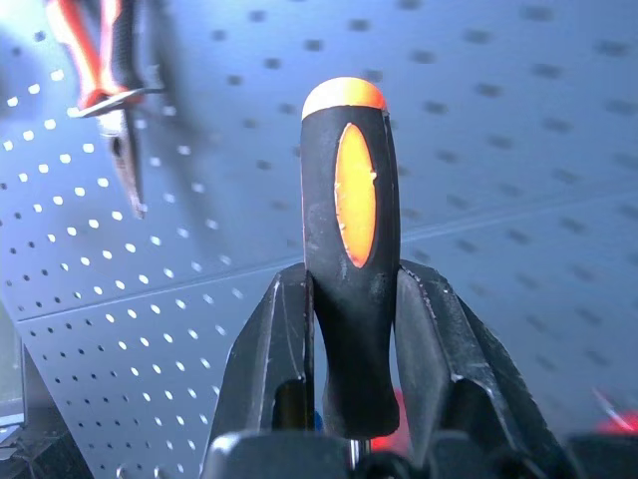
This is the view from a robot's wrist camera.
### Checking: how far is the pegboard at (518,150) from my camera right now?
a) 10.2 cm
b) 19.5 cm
b

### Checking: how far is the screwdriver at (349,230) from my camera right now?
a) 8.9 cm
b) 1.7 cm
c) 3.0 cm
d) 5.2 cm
a

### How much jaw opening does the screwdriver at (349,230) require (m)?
0.022 m

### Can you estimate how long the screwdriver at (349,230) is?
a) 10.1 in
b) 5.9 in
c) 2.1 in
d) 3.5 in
d

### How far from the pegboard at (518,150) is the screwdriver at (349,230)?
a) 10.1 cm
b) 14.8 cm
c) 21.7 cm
b

